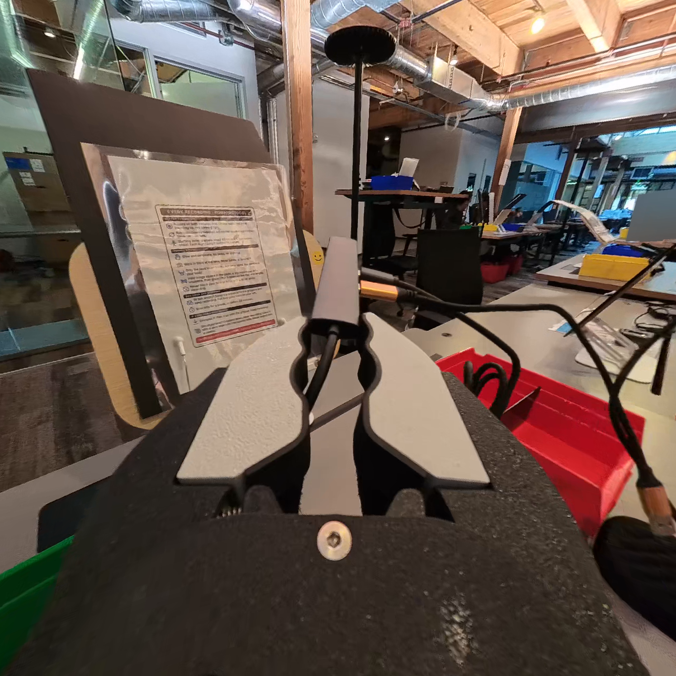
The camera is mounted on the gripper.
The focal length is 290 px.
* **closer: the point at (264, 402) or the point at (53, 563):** The point at (264, 402).
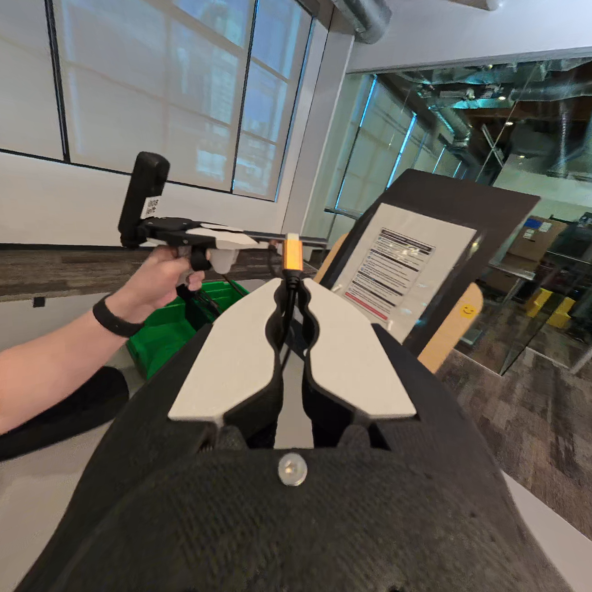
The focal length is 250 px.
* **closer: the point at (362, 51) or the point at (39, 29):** The point at (39, 29).
